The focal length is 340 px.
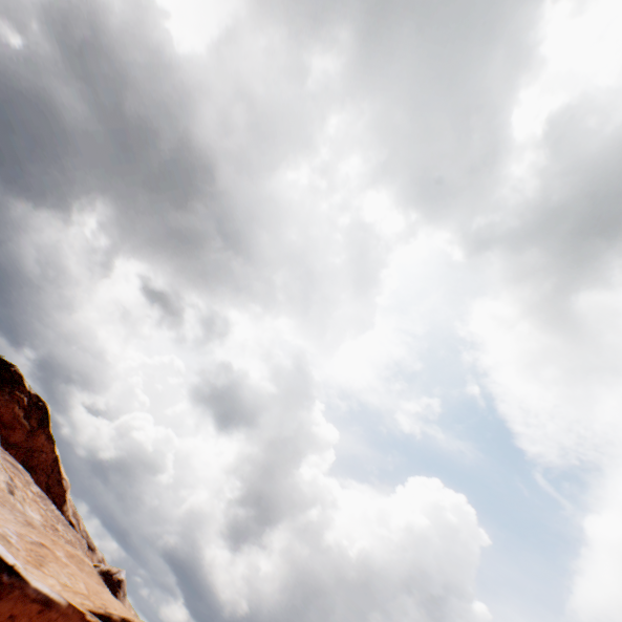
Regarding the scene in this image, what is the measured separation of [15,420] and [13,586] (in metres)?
49.6

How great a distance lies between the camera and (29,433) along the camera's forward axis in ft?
150

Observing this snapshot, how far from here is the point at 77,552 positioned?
14854 mm

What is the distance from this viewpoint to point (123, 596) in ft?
81.5

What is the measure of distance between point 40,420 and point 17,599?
50143 mm

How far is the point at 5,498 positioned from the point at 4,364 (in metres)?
44.9

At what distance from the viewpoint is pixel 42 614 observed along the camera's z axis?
887 cm

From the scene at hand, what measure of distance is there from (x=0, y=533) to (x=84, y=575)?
449cm

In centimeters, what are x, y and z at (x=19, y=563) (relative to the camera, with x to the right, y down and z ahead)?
(-779, 683, 897)

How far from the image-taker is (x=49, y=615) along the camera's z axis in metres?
9.01

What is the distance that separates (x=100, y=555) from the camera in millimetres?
53290

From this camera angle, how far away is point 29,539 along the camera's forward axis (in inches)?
464

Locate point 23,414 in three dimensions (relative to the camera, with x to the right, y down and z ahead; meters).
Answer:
(-39.45, 14.60, 46.73)

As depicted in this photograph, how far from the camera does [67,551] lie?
45.8ft

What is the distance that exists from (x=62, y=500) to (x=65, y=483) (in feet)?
7.44

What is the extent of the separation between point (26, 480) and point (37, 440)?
16285mm

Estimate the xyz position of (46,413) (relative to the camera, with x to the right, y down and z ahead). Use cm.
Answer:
(-3752, 1495, 4827)

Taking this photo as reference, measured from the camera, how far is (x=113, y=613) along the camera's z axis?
1083 centimetres
